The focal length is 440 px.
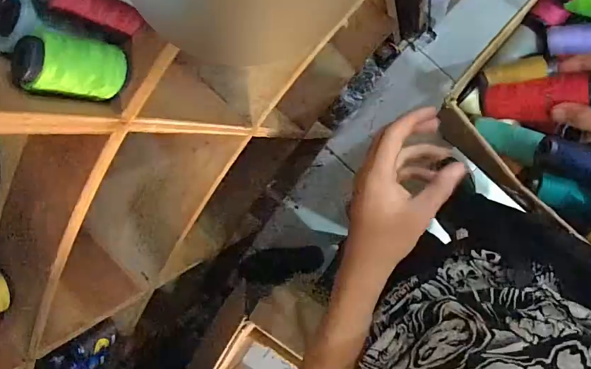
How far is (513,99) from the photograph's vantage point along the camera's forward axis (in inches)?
13.68

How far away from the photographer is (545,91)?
32.3 cm

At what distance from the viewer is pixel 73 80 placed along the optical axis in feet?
0.944

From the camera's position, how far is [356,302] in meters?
0.339

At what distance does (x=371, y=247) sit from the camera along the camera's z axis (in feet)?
1.087

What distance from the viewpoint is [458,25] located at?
114.6cm

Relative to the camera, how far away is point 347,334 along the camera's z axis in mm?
342

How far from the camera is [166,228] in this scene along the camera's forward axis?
2.423 feet
